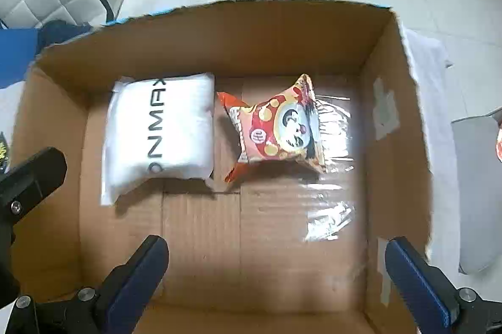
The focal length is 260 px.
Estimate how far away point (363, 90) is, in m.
0.23
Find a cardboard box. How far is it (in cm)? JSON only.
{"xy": [255, 302], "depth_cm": 21.9}
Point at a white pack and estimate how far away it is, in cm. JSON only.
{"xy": [158, 123], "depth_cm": 19.2}
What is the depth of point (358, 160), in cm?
23.5
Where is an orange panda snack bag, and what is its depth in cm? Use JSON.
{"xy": [279, 129], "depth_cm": 19.5}
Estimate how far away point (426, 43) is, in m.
0.27
